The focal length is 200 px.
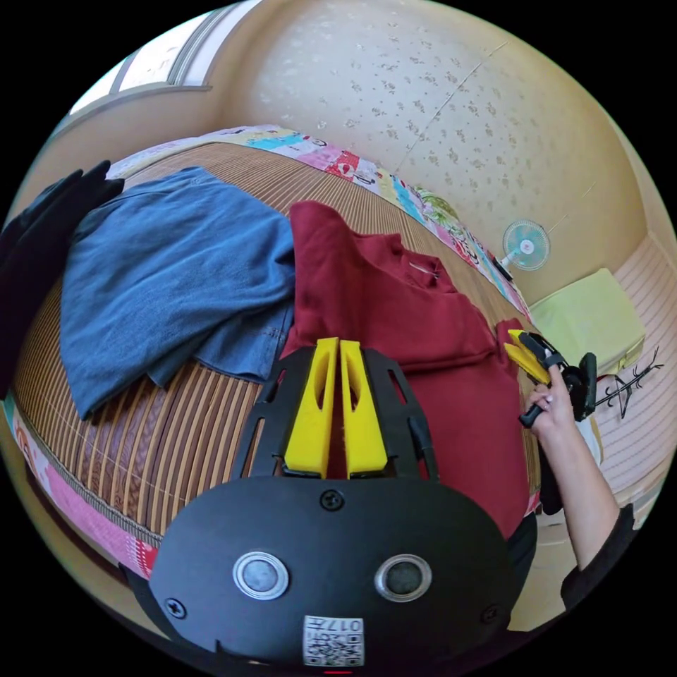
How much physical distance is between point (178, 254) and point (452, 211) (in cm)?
129.1

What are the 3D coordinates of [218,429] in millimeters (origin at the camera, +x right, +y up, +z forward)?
(-80, -55, 111)

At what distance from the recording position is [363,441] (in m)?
0.069

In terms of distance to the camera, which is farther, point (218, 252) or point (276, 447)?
point (218, 252)

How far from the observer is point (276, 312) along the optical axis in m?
0.163

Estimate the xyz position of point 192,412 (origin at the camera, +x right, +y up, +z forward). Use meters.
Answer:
(-0.099, -0.045, 0.108)

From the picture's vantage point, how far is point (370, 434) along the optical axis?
71mm

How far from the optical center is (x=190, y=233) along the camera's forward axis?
0.511ft

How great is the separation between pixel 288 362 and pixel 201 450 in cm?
8.6

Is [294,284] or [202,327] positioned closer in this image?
[202,327]

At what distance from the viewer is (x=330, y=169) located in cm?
51.2

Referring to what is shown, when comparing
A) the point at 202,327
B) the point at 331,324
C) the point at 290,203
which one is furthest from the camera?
the point at 290,203

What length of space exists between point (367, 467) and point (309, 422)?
28 millimetres

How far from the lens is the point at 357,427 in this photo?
0.241ft

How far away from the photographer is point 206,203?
0.180 m

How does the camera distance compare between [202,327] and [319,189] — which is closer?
[202,327]

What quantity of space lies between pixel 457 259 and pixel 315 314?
676 millimetres

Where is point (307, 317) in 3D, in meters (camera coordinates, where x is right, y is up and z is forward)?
(-0.027, 0.022, 0.158)

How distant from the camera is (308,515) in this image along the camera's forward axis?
0.042 metres

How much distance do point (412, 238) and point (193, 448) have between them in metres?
0.566

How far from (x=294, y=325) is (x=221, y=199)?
216 mm

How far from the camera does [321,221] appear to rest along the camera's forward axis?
0.157 metres

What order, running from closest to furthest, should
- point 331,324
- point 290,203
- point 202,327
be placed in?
point 202,327
point 331,324
point 290,203
